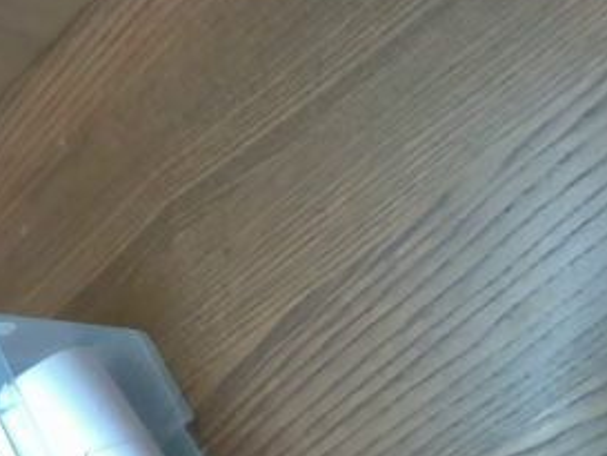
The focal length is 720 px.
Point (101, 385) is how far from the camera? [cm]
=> Roughly 39.5 centimeters
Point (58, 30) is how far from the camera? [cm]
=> Roughly 51.7 centimeters
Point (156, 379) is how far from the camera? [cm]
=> Roughly 44.1 centimeters
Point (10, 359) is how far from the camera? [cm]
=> Roughly 33.9 centimeters
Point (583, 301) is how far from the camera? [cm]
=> Roughly 33.7 centimeters
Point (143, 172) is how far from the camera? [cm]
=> Roughly 47.5 centimeters
